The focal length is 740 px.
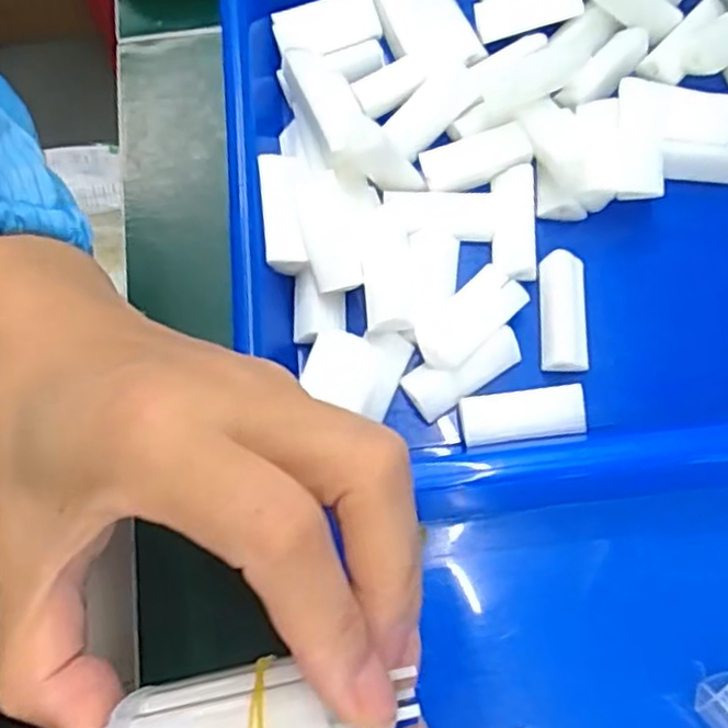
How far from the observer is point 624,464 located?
275 mm

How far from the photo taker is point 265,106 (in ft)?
1.07

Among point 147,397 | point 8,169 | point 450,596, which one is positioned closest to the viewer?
point 147,397

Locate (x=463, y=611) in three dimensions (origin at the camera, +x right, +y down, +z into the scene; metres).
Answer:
(0.037, 0.091, 0.273)

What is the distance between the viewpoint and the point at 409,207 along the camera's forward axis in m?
0.29

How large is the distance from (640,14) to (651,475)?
0.20 meters

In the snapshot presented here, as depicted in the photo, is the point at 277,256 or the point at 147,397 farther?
the point at 277,256

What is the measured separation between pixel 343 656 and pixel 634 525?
0.17 m

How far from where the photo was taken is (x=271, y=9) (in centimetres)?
33.0

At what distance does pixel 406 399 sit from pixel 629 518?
0.10m

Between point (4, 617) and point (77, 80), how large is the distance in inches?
53.22

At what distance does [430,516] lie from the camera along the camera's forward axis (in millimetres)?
270

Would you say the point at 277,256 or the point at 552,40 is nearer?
the point at 277,256

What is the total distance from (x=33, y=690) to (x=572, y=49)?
0.997 feet

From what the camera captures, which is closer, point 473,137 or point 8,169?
point 8,169

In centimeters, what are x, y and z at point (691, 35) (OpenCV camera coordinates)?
(13.9, -13.9, 30.1)

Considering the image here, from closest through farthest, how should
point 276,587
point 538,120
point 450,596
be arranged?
point 276,587, point 450,596, point 538,120

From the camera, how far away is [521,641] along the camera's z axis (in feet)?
0.88

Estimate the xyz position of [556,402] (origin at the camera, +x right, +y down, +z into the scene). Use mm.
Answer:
(72, 14, 270)

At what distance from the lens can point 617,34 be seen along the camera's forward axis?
0.31 m

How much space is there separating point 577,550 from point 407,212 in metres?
0.15

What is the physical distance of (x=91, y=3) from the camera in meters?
1.18

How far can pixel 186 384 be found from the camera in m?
0.17
